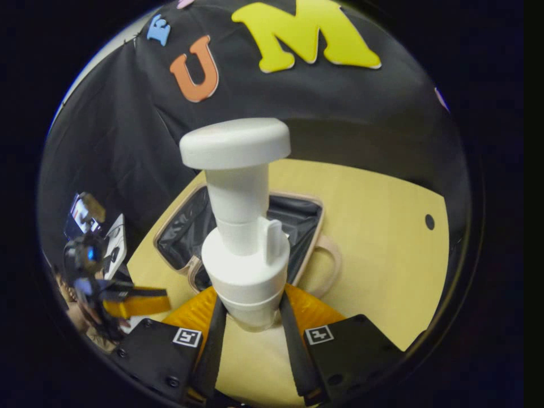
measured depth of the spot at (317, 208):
38.7 cm
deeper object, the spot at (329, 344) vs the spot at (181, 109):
the spot at (181, 109)
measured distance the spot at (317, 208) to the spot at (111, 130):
86.3 cm
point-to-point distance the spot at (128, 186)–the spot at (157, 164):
27.2 cm
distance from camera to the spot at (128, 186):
75.3 cm
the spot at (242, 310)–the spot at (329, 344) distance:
6.0 cm
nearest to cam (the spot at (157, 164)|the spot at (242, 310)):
the spot at (242, 310)
